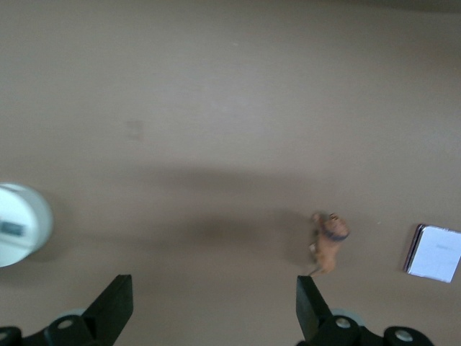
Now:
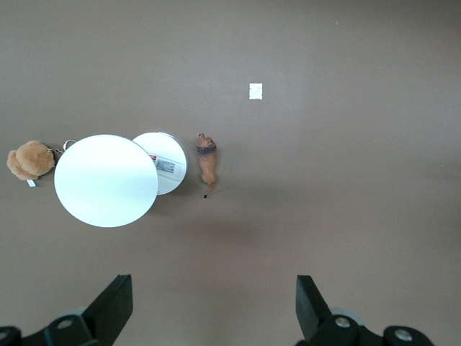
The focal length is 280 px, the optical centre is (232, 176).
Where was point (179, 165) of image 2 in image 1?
[28, 227]
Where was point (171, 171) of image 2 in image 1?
[18, 235]
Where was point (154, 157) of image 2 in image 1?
out of view
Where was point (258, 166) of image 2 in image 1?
[142, 226]
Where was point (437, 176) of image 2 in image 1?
[373, 237]
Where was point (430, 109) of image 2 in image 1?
[361, 156]
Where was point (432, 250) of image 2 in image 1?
[370, 327]
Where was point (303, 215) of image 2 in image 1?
[203, 286]
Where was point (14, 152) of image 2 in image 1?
out of view
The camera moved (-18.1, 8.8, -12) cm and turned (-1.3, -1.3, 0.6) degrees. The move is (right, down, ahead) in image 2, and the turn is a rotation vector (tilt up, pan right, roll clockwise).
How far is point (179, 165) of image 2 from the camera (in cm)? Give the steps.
Match in image 1: (28, 227)
Lens distortion: small
Without the rotation = (28, 227) rotated by (1.3, 1.3, -0.6) degrees = (39, 222)
Disparity in x = 39 - 179 = -140 px
Pixels from centre = 39 - 232 = -193 px
Depth = (focal length * move right - pixels from centre * move ahead) / disparity = (280 * (-18.1) - (-193) * (-12)) / (-140) = (-5068 - 2316) / (-140) = -7384 / (-140) = 52.7 cm
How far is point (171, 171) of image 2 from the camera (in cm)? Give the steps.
Match in image 1: (18, 235)
Lens distortion: small
Without the rotation = (18, 235) rotated by (1.3, 1.3, -0.6) degrees = (29, 230)
Disparity in x = 29 - 171 = -142 px
Pixels from centre = 29 - 232 = -203 px
Depth = (focal length * move right - pixels from centre * move ahead) / disparity = (280 * (-18.1) - (-203) * (-12)) / (-142) = (-5068 - 2436) / (-142) = -7504 / (-142) = 52.8 cm
